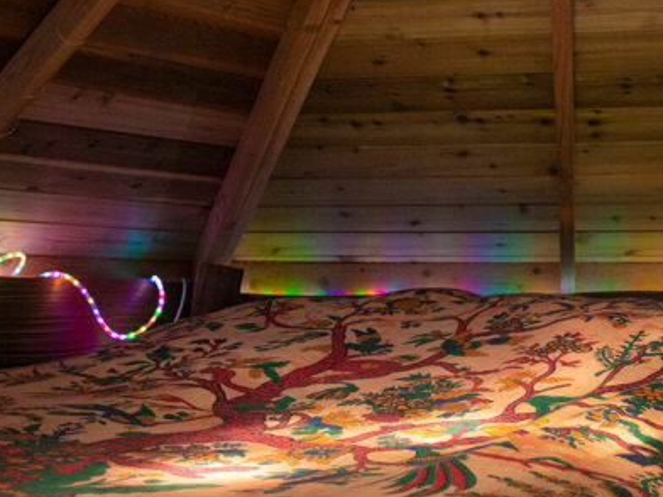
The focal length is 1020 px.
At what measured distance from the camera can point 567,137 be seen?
121 inches

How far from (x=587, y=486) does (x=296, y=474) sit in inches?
16.5

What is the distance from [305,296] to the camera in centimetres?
337

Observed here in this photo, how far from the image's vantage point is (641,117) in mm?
3091

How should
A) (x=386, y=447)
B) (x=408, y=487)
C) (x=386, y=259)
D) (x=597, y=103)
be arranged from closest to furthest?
1. (x=408, y=487)
2. (x=386, y=447)
3. (x=597, y=103)
4. (x=386, y=259)

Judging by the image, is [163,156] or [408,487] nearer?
[408,487]

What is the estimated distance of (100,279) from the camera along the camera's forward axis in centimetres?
342

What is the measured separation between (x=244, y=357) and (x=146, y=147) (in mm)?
859

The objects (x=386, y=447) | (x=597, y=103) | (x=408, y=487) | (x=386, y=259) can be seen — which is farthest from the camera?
(x=386, y=259)

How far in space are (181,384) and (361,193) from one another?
1.18m

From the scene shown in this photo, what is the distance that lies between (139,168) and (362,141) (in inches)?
28.6

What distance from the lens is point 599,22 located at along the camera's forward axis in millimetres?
2842

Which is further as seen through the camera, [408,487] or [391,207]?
[391,207]

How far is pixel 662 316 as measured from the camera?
240 cm

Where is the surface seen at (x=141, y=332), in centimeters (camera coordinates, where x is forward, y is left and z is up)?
(347, 64, -28)

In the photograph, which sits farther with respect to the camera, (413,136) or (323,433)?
(413,136)

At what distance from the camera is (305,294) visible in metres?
3.66

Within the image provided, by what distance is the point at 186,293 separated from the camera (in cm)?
363

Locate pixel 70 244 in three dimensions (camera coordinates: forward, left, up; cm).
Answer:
(342, 88, 2)

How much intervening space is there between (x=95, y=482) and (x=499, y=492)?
0.56 m

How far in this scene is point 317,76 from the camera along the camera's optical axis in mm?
3167

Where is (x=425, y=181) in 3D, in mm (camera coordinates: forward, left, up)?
(3405, -312, 225)

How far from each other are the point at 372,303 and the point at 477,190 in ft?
2.04
